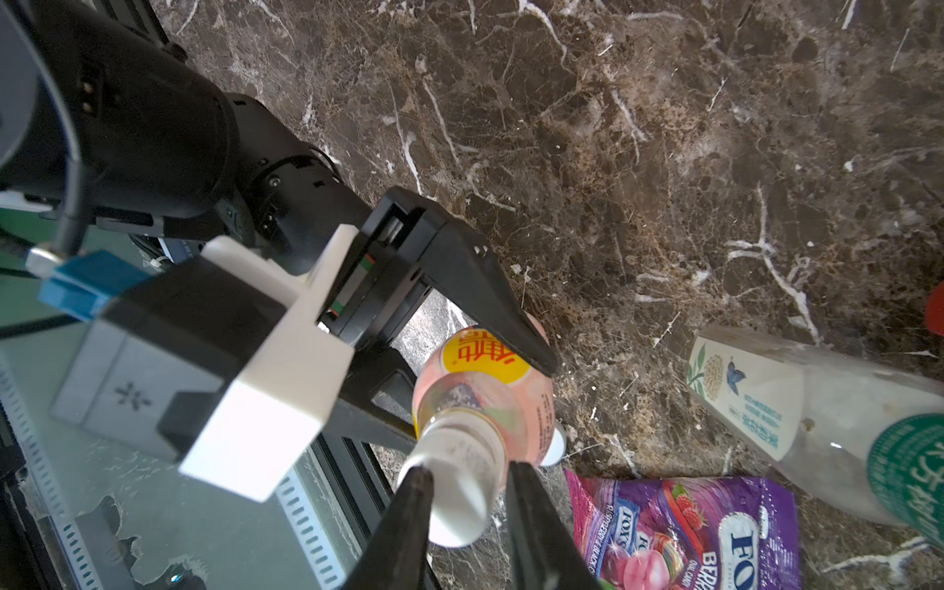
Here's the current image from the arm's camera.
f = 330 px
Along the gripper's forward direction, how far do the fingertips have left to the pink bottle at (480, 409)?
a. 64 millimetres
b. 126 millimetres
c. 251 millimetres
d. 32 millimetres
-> d.
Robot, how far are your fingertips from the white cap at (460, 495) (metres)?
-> 0.005 metres
